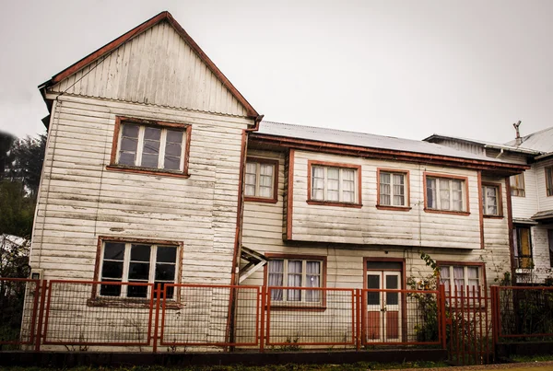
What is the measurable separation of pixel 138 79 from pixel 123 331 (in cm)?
692

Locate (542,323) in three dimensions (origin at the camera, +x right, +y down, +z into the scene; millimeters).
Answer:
(8720, 4534, 14242)

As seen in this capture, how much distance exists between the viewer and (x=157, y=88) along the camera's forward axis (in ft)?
41.2

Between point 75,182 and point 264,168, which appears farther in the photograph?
point 264,168

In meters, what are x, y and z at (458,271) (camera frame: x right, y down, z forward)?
(7.07, 3.33, 16.86)

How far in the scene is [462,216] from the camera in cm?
1627

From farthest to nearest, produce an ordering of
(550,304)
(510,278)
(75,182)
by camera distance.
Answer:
(510,278) → (550,304) → (75,182)

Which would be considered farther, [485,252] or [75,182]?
[485,252]

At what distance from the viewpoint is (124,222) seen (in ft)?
38.4

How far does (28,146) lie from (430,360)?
6152 cm

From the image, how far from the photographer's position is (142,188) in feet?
39.3

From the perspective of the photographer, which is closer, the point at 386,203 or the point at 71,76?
the point at 71,76

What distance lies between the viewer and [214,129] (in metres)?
12.8

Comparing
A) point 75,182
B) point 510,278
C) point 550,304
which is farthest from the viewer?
point 510,278

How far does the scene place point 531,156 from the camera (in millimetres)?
22797

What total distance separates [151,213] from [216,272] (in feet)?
7.98

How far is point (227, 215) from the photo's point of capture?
1251 cm

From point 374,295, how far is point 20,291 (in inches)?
433

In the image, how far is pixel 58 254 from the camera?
36.4 ft

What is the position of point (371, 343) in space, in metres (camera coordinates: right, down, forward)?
(2.32, 3.86, 10.58)

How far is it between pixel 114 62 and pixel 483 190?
15.2m

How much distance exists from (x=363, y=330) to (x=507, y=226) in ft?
34.9

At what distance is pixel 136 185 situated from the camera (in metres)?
12.0
